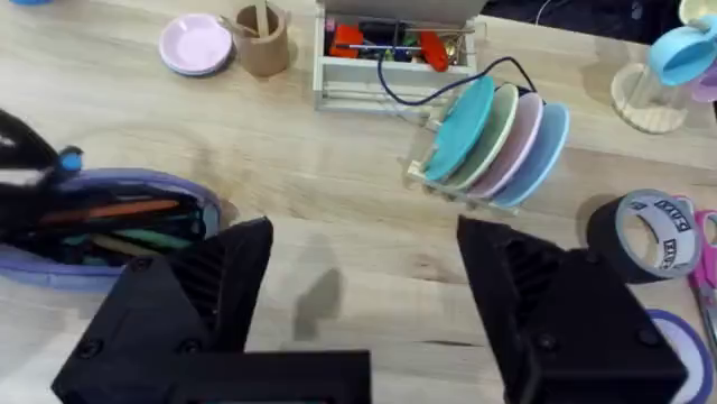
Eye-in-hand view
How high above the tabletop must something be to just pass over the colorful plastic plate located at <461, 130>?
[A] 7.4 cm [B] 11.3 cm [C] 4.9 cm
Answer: [B] 11.3 cm
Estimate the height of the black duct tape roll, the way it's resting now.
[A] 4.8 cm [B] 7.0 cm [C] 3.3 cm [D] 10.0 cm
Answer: [A] 4.8 cm
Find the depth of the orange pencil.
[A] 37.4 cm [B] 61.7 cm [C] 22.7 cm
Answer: [A] 37.4 cm
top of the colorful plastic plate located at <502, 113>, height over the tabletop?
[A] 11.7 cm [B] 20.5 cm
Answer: [A] 11.7 cm
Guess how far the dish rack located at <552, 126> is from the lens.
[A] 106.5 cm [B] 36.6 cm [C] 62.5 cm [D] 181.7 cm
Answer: [B] 36.6 cm
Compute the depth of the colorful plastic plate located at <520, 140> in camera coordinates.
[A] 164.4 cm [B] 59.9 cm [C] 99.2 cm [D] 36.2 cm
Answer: [D] 36.2 cm
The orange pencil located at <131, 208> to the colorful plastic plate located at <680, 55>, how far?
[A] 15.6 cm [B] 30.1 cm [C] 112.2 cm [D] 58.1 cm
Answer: [D] 58.1 cm
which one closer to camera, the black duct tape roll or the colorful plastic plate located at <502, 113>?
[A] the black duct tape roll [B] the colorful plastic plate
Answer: [B] the colorful plastic plate
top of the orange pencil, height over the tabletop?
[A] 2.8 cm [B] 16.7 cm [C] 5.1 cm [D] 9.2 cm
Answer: [C] 5.1 cm
